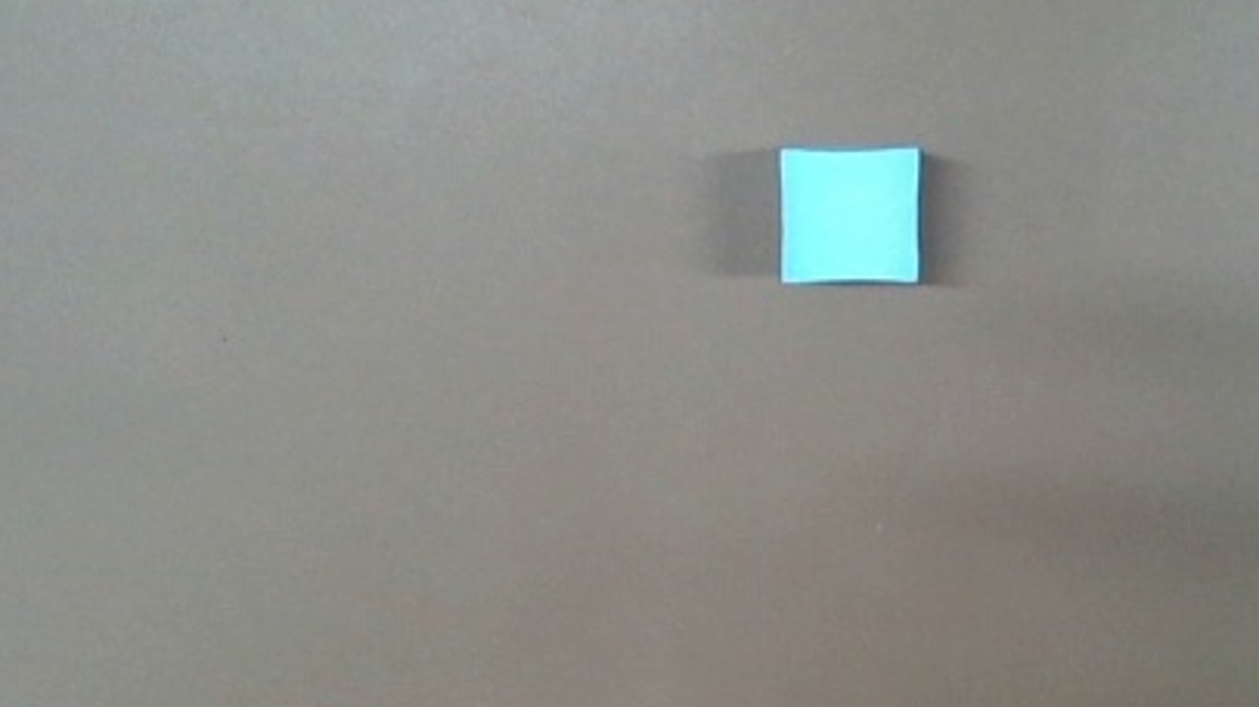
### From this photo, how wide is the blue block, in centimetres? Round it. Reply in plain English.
The span of the blue block from edge to edge is 6 cm.

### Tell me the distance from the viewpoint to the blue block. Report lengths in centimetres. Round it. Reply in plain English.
The range from the camera to the blue block is 53 cm.

